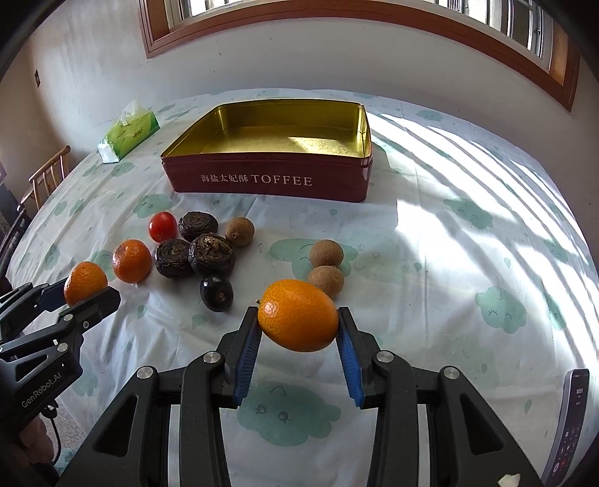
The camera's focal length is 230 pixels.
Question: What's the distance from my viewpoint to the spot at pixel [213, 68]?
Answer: 56.6 cm

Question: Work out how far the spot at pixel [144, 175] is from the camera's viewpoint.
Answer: 28.9 cm

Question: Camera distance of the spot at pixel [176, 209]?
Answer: 23.2 cm

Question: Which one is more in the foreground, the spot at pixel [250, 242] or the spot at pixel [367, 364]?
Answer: the spot at pixel [367, 364]

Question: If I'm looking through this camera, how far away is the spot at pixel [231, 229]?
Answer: 18.2 cm

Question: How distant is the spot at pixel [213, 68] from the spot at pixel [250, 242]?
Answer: 77.8 cm

